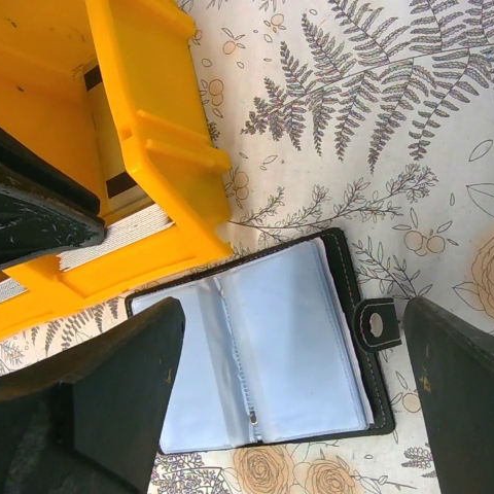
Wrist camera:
**Is it a move to the right to line the TCP up with the yellow bin at (20, 50)? Yes or no?**
No.

**how far forward must the claw go to be level with the yellow bin at (20, 50)
(Unit: cm) Digits only.**
18.6

